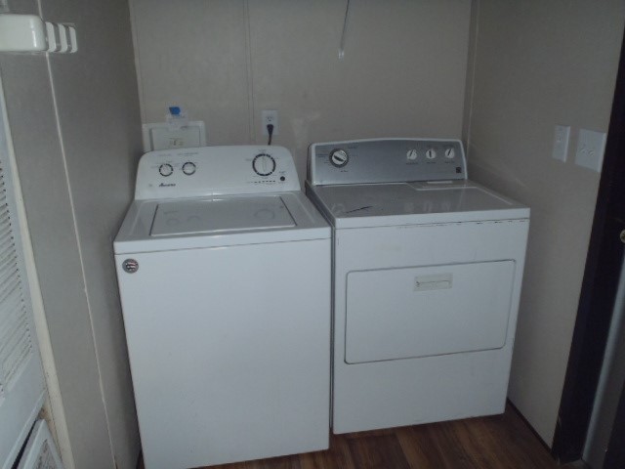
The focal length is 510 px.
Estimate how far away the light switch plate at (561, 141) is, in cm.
178.5
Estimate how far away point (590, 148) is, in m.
1.642
